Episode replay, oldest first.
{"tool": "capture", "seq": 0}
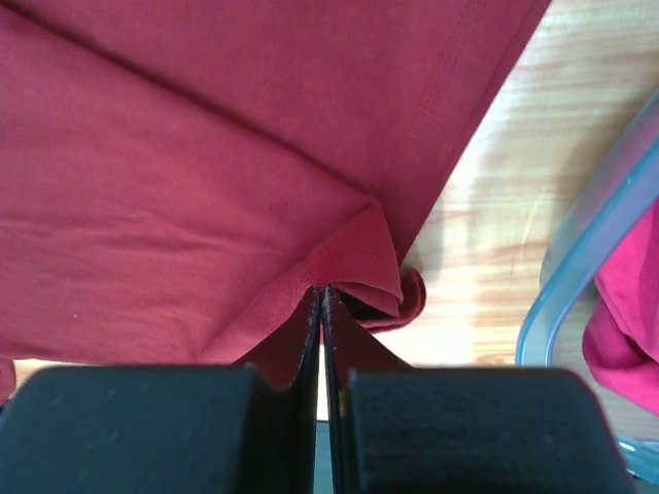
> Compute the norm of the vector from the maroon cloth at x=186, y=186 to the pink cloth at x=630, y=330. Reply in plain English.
Looks like 24.5 centimetres.
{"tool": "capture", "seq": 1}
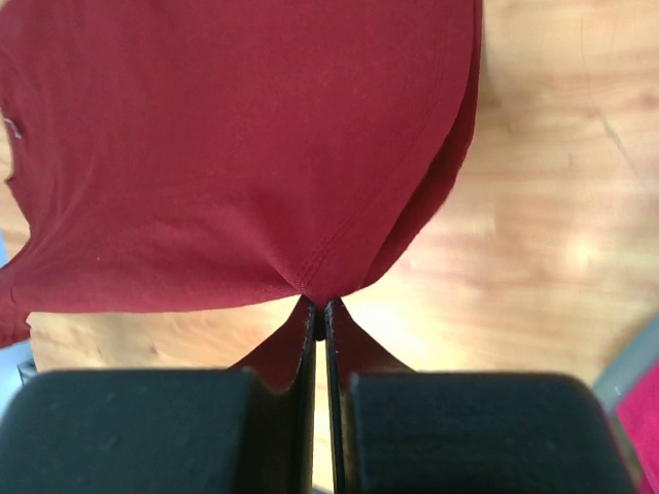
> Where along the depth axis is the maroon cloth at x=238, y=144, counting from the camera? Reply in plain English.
Looks like 33.9 centimetres.
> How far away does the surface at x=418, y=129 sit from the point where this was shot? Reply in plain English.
The depth is 27.4 centimetres.
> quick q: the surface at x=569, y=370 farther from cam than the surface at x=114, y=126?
nope
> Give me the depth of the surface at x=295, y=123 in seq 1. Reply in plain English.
Close to 30.7 centimetres.
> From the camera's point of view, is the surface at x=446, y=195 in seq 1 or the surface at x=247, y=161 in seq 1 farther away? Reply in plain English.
Farther: the surface at x=247, y=161 in seq 1
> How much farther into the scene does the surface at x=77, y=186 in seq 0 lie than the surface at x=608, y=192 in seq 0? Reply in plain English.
Roughly 11.5 centimetres farther from the camera.
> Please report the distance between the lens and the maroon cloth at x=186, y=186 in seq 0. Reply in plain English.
I'd estimate 23.0 centimetres.
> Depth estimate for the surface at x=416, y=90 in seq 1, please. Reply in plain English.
27.0 centimetres.
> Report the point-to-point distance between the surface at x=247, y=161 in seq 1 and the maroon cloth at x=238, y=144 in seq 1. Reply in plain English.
It comes to 1.9 centimetres.
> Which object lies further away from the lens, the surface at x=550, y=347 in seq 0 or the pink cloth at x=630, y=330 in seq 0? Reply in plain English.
The pink cloth at x=630, y=330 in seq 0, it's more distant.
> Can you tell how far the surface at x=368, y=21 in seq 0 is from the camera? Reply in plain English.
Maybe 17.5 centimetres.
